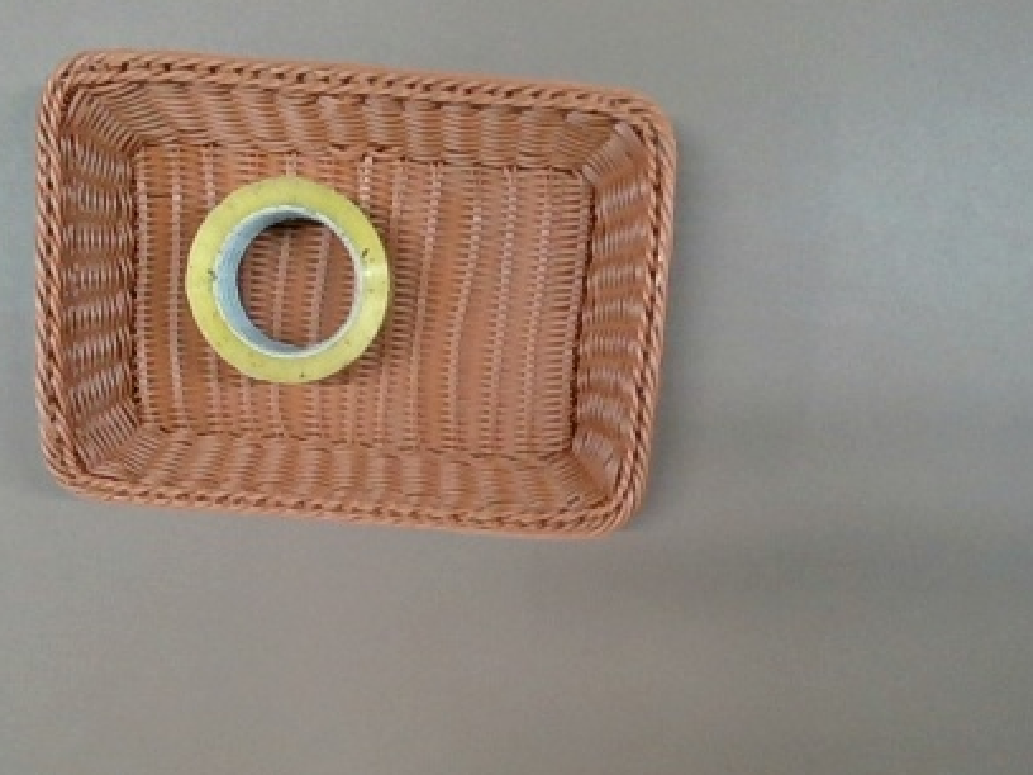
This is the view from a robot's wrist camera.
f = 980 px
[request] Compute the depth of the basket in camera coordinates. [millimeters]
[reply] 560 mm
[request] Does the basket fit in 400 mm of space side to side?
[reply] yes
[request] Estimate the actual length of the basket. [millimeters]
[reply] 345 mm
